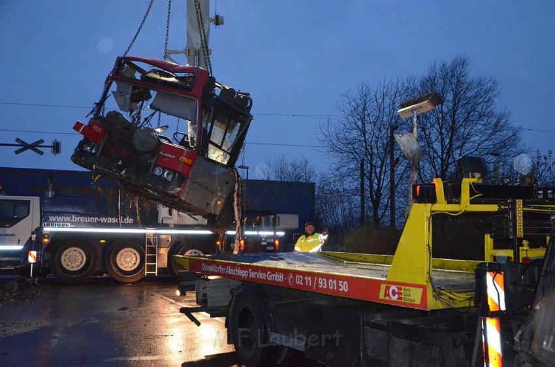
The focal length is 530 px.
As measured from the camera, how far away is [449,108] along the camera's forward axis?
80.3 ft

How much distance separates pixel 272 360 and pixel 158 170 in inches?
194

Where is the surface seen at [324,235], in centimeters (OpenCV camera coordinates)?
(85, 94, 959)

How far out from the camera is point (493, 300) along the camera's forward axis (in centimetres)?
316

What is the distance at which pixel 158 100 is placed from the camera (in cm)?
1016

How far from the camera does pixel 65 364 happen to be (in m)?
6.44

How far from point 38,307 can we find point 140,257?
4.77m

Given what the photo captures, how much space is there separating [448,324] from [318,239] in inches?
217

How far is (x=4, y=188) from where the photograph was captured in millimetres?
17953

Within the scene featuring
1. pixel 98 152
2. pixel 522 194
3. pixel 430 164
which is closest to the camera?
pixel 522 194

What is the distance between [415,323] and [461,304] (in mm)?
553

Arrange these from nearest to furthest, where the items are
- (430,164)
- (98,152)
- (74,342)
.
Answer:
(74,342), (98,152), (430,164)

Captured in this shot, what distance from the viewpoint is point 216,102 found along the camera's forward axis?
10.4 m

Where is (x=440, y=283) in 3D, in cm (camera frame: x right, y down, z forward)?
(127, 78, 411)

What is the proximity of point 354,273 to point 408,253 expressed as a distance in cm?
155

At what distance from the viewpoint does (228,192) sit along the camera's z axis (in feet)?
34.3

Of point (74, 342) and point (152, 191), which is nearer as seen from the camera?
point (74, 342)

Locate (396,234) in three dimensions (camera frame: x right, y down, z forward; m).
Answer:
(4.41, 1.91, 19.64)

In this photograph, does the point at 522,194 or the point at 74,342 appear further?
the point at 74,342

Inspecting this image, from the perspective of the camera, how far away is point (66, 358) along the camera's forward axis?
6711 millimetres

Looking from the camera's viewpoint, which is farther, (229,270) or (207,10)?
(207,10)

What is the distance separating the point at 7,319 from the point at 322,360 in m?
6.95

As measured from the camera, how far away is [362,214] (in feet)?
85.5
